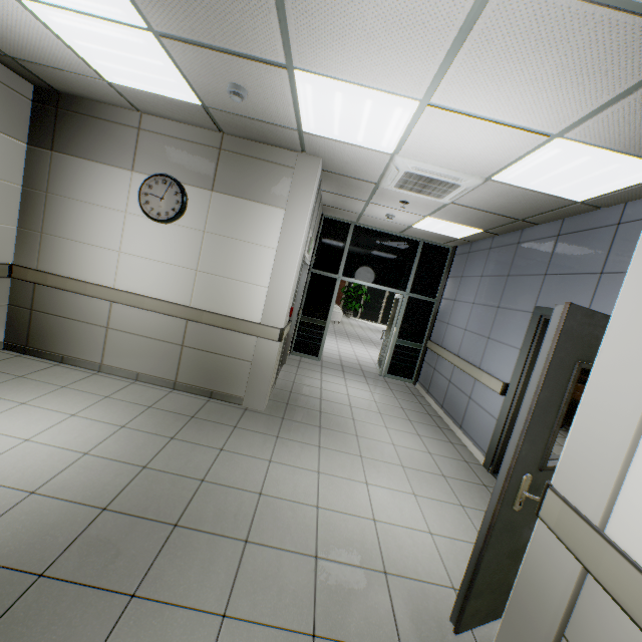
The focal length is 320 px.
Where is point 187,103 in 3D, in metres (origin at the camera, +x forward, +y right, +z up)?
(3.30, -1.38, 2.23)

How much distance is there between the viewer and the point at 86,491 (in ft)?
7.64

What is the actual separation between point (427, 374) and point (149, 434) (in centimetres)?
549

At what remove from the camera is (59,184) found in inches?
156

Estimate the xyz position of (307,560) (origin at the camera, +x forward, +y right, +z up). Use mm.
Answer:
(2205, -93, -1643)

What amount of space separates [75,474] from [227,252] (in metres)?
2.68

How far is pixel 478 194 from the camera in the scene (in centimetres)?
379

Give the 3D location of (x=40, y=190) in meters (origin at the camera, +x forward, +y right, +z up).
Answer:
(3.98, -3.47, 1.62)

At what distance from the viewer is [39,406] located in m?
3.19

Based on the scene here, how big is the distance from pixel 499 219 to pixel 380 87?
10.1 feet

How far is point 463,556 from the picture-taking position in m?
2.59

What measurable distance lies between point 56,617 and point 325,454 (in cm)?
243

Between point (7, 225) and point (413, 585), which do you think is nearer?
point (413, 585)

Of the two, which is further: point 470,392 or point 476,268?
point 476,268

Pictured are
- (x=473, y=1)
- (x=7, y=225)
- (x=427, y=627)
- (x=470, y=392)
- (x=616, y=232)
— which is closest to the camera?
(x=473, y=1)

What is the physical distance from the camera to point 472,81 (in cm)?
200

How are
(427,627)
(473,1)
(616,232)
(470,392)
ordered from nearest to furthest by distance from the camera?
(473,1)
(427,627)
(616,232)
(470,392)

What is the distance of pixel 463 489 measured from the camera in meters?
3.59

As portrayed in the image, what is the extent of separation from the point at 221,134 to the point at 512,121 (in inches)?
123

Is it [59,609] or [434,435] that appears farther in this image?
[434,435]

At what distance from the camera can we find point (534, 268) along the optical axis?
13.9 feet

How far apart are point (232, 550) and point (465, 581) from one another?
1.48m

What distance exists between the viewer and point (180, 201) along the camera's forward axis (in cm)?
392
